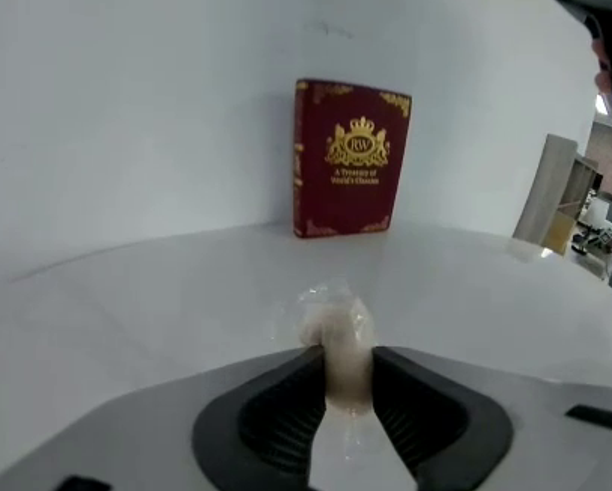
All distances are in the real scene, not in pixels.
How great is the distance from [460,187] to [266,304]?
556 mm

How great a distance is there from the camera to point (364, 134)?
28.3 cm

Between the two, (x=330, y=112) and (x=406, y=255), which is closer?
(x=330, y=112)

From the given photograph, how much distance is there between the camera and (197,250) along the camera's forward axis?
31.8cm

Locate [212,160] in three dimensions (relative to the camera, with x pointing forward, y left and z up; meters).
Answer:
(0.314, 0.137, 0.121)

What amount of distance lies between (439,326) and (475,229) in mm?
604

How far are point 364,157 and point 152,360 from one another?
1.106 feet

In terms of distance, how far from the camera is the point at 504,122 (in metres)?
0.433

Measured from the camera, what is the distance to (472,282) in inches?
10.26

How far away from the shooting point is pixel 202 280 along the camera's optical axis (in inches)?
10.53

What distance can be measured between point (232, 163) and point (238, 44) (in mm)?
166

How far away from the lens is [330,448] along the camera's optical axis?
129 mm

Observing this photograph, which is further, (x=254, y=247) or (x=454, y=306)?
(x=254, y=247)

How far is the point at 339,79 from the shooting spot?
30.1 cm

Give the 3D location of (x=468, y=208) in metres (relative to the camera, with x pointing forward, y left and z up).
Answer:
(0.550, -0.467, 0.107)

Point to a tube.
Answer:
[340, 324]

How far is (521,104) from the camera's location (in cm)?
41.7
